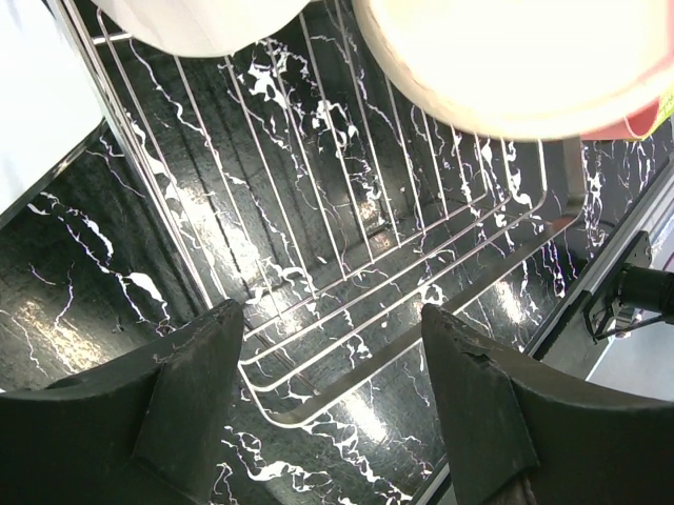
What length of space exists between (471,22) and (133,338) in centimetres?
27.5

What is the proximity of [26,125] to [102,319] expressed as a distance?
0.386 ft

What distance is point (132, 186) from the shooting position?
25.4 cm

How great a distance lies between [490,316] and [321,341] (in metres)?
0.23

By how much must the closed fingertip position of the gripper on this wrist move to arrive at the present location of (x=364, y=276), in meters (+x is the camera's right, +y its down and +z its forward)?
(0.025, -0.002, 0.215)

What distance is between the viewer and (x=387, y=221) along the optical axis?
1.210 feet

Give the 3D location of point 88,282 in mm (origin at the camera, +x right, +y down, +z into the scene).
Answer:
(-152, 16, 248)

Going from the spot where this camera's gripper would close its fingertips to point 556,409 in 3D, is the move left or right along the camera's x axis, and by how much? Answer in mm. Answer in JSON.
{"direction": "right", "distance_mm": 34}

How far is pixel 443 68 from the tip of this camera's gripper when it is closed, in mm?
153

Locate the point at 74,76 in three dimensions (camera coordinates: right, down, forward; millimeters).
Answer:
(-136, -93, 209)

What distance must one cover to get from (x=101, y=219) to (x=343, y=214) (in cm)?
17.7

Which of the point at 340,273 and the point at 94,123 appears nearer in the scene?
the point at 94,123

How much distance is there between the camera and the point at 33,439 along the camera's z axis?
49mm

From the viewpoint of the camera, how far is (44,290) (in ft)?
0.77

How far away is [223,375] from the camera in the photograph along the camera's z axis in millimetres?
119

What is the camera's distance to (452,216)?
1.360 ft

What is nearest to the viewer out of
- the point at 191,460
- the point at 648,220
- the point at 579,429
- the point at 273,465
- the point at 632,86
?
the point at 579,429

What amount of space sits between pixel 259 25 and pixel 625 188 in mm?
648

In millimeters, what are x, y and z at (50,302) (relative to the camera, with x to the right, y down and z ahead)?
(-169, 27, 238)

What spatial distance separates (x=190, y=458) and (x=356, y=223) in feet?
0.89

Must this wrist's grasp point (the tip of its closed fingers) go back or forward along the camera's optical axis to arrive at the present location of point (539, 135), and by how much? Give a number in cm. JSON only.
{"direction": "forward", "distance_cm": 7.0}

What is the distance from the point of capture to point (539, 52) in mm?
214

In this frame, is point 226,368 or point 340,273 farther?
point 340,273

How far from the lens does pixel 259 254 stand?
306mm

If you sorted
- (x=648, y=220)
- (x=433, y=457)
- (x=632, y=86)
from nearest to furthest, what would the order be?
(x=632, y=86) < (x=433, y=457) < (x=648, y=220)

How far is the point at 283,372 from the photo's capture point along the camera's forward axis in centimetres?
33.3

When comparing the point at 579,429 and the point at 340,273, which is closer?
the point at 579,429
